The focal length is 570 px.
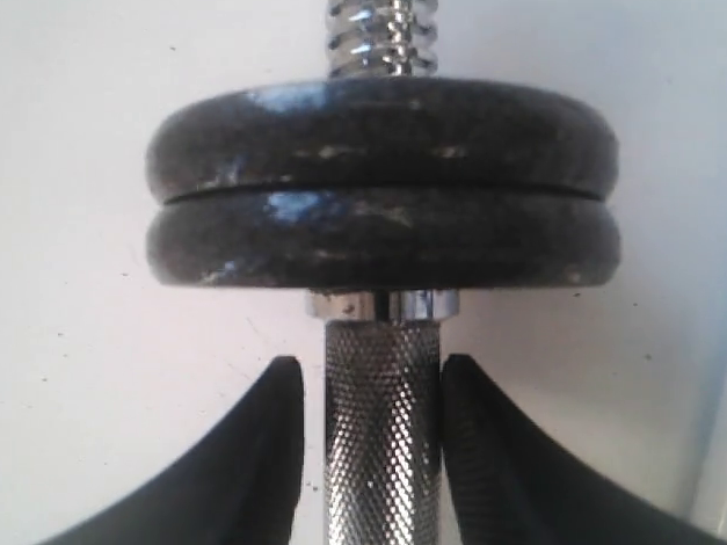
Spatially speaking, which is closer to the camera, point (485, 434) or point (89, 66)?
point (485, 434)

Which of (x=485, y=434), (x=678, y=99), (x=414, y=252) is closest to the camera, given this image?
(x=414, y=252)

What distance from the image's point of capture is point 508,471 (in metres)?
0.087

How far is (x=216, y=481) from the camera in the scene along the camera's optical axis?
7.9cm

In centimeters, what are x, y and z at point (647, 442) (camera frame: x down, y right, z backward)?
(4.1, 6.9, -14.3)

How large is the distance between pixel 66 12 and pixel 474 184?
0.216m

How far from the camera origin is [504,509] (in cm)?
8.9

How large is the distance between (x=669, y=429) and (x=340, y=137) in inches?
4.67

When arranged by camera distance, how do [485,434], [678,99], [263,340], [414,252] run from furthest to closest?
[263,340] > [678,99] > [485,434] > [414,252]

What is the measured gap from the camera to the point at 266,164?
7.2 cm

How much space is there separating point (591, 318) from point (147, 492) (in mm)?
116

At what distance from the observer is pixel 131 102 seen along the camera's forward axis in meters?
0.205

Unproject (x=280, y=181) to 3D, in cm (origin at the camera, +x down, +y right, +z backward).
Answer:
(-1.2, -1.1, -7.3)

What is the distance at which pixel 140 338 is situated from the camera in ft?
0.670

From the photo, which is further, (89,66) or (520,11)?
(89,66)

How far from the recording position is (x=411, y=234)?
68 mm

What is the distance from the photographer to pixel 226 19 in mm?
188

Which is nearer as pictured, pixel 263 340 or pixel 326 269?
pixel 326 269

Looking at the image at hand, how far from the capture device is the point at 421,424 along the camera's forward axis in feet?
0.343

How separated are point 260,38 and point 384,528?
5.88 inches

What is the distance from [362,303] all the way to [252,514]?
0.037 meters

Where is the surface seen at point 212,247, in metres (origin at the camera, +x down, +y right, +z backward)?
(-0.003, -0.020, -0.076)

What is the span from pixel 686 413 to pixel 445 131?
0.361 ft
